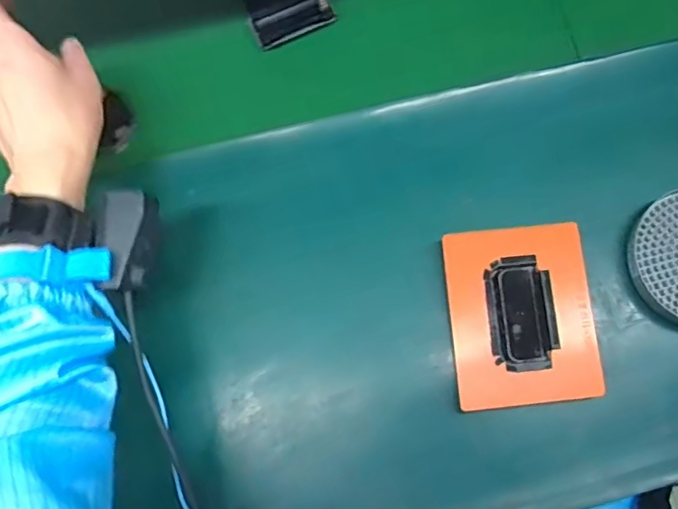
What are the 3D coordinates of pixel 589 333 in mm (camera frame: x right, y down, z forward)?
(191, 60, 380)

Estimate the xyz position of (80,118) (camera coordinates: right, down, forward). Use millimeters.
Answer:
(-179, -97, 432)

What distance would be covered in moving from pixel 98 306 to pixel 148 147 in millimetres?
484

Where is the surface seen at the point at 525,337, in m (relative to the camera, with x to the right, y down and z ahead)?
(0.146, 0.065, 0.398)

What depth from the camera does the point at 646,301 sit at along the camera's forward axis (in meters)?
0.386

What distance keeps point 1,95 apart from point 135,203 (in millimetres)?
120

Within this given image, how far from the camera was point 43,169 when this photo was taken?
0.405 metres

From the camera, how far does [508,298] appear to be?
1.342ft

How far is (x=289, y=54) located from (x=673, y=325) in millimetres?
614

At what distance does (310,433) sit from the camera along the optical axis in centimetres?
42.0

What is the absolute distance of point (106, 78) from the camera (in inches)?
31.69

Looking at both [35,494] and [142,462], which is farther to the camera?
[142,462]

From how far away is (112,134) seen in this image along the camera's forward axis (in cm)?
50.9

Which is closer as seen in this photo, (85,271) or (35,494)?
(35,494)

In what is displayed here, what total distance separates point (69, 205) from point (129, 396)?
145mm

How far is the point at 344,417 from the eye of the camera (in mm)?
419

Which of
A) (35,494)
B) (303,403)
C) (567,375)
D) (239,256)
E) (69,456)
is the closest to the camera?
(35,494)

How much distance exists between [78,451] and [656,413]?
387mm

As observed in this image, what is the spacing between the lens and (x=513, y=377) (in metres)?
0.384

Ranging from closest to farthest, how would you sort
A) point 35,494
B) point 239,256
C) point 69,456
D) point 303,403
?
point 35,494 → point 69,456 → point 303,403 → point 239,256

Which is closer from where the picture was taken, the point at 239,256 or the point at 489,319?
the point at 489,319

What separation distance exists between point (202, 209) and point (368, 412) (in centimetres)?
21.5

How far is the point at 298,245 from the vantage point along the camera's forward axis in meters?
0.467
